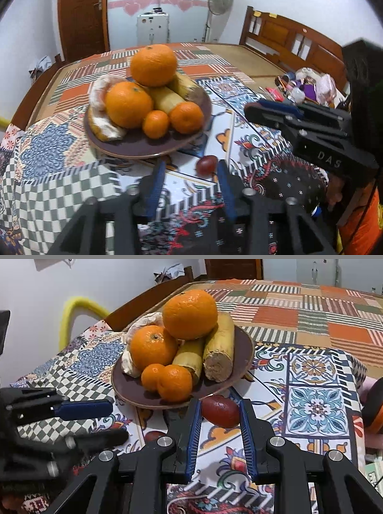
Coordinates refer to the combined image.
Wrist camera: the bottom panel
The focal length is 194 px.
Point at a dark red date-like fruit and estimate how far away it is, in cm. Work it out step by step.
Position in the image: (221, 411)
Opposite edges: (220, 394), (220, 427)
Apparent span = 427 - 394 = 33 px
Real span ≈ 2.0 cm
Distance = focal length * real span / apparent span = 194 * 2.0 / 33 = 11.8 cm
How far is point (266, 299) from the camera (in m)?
0.915
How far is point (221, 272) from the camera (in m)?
2.713
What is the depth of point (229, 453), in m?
0.155
